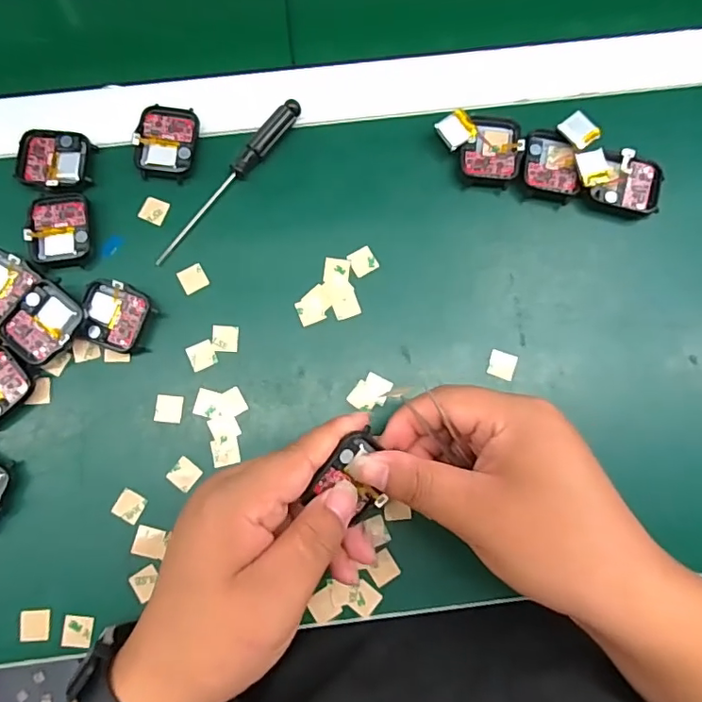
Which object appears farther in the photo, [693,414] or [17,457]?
[693,414]

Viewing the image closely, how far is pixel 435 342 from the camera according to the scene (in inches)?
12.82

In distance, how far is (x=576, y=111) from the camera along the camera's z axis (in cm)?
34.1

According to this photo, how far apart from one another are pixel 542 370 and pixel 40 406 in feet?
0.98

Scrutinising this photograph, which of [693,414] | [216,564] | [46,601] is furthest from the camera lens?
[693,414]

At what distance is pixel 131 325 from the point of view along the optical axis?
303 millimetres

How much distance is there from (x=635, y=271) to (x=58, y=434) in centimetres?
36.4

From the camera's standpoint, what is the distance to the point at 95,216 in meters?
0.32

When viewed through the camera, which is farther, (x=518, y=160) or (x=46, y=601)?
(x=518, y=160)

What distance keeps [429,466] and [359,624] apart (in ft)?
0.35

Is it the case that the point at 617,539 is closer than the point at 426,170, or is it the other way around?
the point at 617,539

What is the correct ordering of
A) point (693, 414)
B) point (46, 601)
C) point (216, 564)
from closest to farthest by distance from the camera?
point (216, 564)
point (46, 601)
point (693, 414)

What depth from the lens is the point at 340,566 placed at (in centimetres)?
26.8

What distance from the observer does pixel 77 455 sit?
11.64 inches

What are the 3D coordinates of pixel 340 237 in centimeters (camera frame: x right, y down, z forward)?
(-0.7, -7.1, 33.1)

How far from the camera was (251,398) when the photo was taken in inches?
12.25

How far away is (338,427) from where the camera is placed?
26.4cm

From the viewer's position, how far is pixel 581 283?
1.124ft

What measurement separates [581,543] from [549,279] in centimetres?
16.9

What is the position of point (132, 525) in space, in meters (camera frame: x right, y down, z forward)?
(-0.123, 0.098, 0.294)

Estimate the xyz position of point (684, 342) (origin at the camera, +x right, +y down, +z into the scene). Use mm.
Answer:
(202, -5, 341)

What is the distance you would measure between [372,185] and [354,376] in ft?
0.40

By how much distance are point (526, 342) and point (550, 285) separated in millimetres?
42
